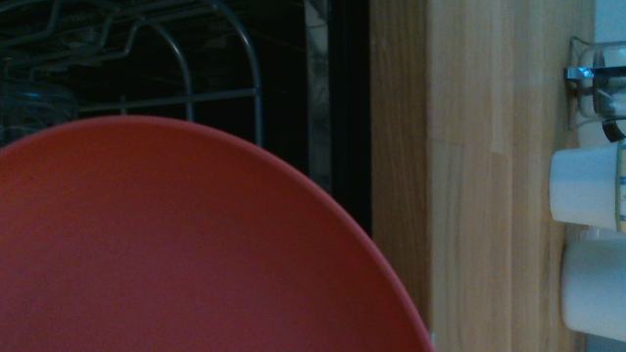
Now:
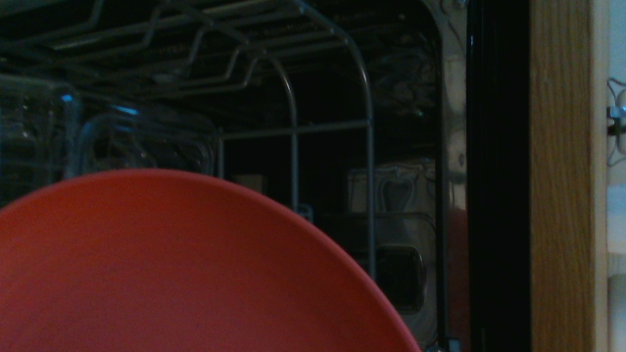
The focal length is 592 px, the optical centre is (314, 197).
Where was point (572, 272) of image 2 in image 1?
[412, 249]
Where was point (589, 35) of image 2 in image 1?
[425, 0]
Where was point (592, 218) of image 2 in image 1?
[427, 194]
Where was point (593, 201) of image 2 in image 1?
[429, 176]
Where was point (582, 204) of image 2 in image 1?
[419, 179]
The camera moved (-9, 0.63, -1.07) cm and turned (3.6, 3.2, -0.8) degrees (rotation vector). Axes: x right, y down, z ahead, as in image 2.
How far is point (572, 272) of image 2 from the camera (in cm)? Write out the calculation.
Same point in image 1: (412, 249)
Lens distortion: small
With the camera's turn undone = (412, 249) rotated by (-3.6, -3.2, 0.8) degrees = (378, 287)
Shift in x = 378 - 572 = -194 px
Pixels from centre = 378 - 314 = 64 px
Depth = (focal length * move right - pixels from centre * move ahead) / shift = (592 * (-9) - 64 * (-1.07)) / (-194) = (-5328 - (-68.48)) / (-194) = -5259.52 / (-194) = 27.1 cm
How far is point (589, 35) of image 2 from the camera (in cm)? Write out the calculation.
Same point in image 1: (425, 0)
Lens distortion: small
With the camera's turn undone = (425, 0) rotated by (-3.6, -3.2, 0.8) degrees = (392, 43)
Shift in x = 392 - 589 = -197 px
Pixels from centre = 392 - 314 = 78 px
Depth = (focal length * move right - pixels from centre * move ahead) / shift = (592 * (-9) - 78 * (-1.07)) / (-197) = (-5328 - (-83.46)) / (-197) = -5244.54 / (-197) = 26.6 cm
